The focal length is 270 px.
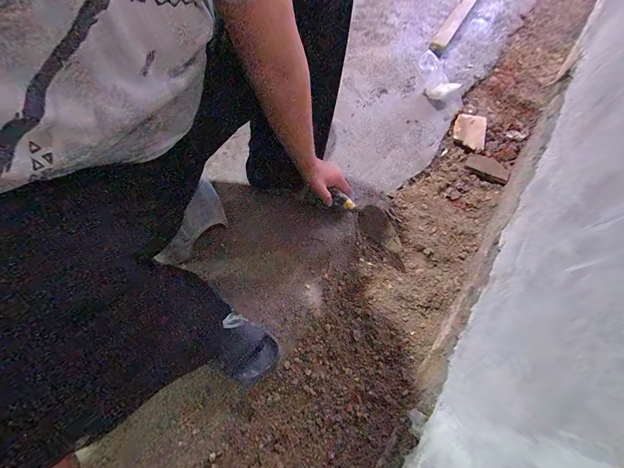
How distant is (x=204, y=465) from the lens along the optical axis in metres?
0.517

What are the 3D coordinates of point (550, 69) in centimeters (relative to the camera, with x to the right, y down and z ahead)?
(93.0, -64.2, 106.8)

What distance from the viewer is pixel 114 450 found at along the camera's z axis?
50.1 centimetres

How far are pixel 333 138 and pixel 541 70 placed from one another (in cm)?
94.2

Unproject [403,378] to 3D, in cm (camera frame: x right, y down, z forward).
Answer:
(19.6, 31.0, 58.8)

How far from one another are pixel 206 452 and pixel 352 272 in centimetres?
47.6

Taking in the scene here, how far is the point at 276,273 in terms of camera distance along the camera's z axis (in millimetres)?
681

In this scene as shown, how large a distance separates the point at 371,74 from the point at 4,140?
111.6cm

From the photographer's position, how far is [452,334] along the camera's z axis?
0.569 metres

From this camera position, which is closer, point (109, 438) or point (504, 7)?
point (109, 438)

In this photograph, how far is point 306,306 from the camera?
25.56 inches

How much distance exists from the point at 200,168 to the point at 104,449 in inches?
21.27

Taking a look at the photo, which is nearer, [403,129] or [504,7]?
[403,129]

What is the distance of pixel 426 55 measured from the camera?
89.8 cm

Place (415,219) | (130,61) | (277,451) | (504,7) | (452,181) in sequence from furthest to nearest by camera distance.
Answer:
(504,7) → (452,181) → (415,219) → (277,451) → (130,61)

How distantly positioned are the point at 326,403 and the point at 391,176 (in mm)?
625

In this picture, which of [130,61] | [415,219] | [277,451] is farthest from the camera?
[415,219]

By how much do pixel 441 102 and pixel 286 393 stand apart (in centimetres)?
102.9

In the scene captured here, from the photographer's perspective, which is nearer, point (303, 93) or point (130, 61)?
point (130, 61)

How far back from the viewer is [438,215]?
0.781m

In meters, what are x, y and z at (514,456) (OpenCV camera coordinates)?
(0.189, 0.208, 0.255)

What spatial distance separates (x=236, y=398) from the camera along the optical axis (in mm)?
564

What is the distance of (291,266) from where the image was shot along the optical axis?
0.690 m
